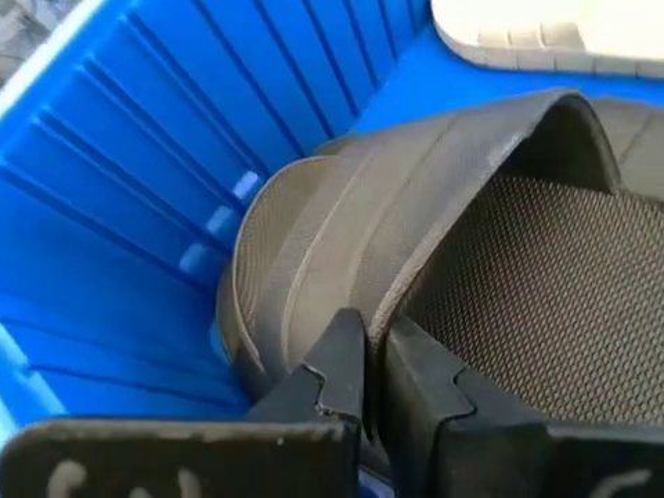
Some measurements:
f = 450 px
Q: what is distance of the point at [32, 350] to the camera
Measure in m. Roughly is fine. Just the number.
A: 0.17
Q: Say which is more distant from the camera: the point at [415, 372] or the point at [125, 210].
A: point at [125, 210]
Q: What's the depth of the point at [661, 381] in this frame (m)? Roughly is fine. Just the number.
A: 0.14
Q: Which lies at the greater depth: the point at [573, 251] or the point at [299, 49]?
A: point at [299, 49]
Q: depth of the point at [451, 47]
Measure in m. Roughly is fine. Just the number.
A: 0.38
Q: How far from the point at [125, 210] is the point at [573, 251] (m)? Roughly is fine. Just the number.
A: 0.22
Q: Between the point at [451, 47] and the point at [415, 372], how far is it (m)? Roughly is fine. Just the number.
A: 0.37
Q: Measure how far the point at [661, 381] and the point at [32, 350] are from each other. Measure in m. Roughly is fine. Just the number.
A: 0.22
